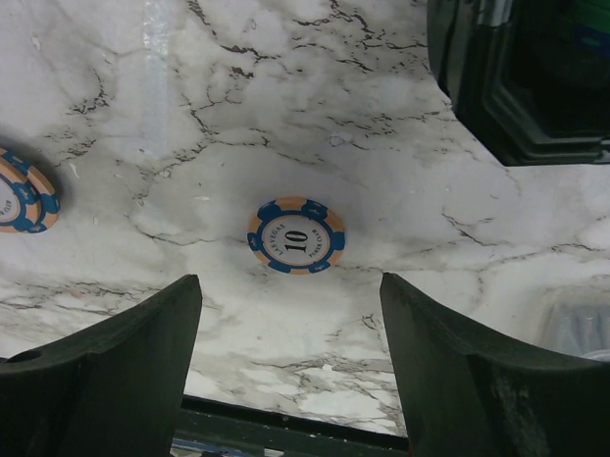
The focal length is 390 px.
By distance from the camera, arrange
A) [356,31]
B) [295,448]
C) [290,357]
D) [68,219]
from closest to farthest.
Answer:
[356,31], [68,219], [290,357], [295,448]

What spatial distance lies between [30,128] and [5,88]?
1.5cm

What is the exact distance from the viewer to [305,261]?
0.168 meters

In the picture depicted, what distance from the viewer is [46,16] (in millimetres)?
113

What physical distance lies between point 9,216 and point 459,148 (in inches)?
6.68

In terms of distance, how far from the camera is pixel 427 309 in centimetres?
10.2

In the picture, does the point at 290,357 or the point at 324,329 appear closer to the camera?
the point at 324,329

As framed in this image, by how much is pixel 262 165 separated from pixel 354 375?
0.149 m

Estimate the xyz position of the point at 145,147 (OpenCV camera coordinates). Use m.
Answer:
(-0.058, -0.029, 0.139)

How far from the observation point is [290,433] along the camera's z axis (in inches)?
11.66

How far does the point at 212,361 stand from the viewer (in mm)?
233

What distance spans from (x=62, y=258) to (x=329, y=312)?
0.431 feet

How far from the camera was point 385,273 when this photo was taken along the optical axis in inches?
6.33

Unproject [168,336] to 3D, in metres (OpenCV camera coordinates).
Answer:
(-0.040, 0.032, 0.112)

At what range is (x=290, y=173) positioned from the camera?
141 mm

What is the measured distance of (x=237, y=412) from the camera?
0.282 metres

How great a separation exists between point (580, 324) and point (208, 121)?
180mm

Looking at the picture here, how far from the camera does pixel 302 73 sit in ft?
0.385

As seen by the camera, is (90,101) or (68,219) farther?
(68,219)

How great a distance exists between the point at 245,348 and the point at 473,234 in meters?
0.139

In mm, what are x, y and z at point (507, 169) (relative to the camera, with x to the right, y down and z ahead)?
(70, -21, 132)

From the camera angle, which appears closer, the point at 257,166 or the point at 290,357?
the point at 257,166

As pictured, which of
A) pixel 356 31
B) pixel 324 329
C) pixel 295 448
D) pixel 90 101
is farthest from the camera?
pixel 295 448
